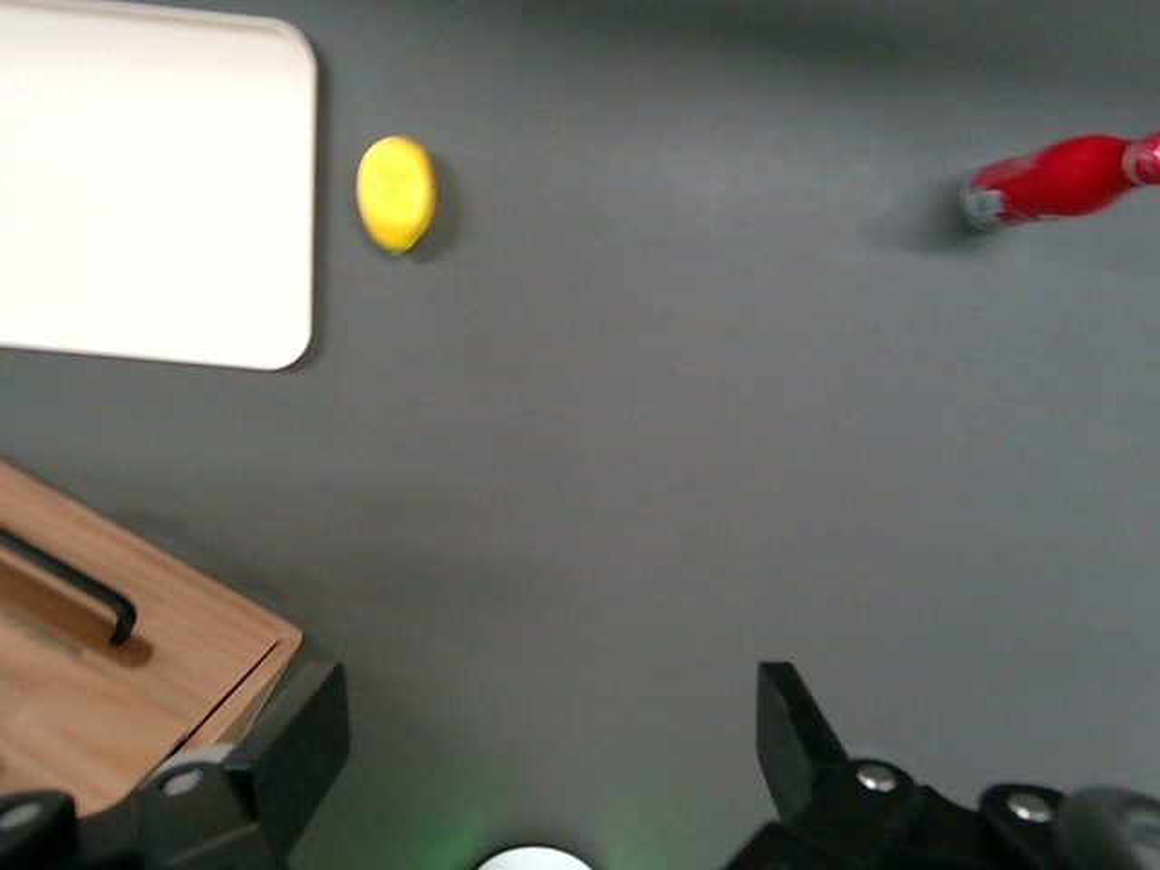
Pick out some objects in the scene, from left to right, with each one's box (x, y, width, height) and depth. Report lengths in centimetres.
1. white tray: [0, 0, 317, 370]; 56.0 cm
2. wooden box: [0, 462, 301, 352]; 43.7 cm
3. yellow lemon: [355, 136, 82, 118]; 53.1 cm
4. red bottle: [959, 132, 201, 98]; 43.9 cm

